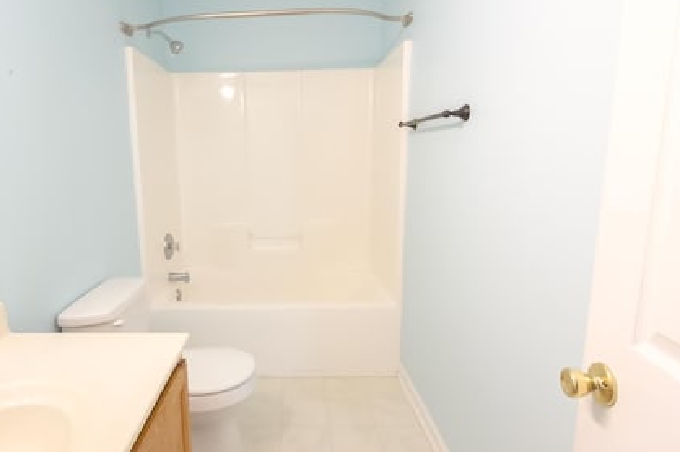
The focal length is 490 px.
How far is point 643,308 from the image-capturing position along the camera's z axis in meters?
0.71

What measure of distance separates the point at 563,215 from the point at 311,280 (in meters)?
2.51

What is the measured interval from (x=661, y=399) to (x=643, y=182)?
0.28 m

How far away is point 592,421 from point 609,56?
67cm

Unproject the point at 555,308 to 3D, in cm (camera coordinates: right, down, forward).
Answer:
(49, 20, 119)

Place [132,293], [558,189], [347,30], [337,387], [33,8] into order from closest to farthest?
[558,189]
[33,8]
[132,293]
[337,387]
[347,30]

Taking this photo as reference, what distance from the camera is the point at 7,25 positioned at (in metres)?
1.39

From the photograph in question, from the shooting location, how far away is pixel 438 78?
216 centimetres

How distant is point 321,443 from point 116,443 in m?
1.52

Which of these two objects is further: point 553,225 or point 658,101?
point 553,225

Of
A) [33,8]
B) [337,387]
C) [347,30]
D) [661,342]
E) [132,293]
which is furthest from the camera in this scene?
[347,30]

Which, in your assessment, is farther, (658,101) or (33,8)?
(33,8)

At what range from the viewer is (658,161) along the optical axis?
68 cm

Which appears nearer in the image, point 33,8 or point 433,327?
point 33,8

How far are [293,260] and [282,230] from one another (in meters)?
0.24

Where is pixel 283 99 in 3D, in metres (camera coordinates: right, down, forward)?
(-0.40, -0.86, 3.45)

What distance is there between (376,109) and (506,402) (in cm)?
233

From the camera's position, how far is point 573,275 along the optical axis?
1126 mm

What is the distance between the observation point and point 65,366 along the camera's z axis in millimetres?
1073

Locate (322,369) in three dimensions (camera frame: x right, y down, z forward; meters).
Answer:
(-0.11, 0.85, 2.80)

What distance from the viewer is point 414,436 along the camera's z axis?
2.24 metres

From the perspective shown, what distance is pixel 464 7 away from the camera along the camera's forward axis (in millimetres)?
1868

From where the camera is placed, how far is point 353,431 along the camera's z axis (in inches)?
89.0
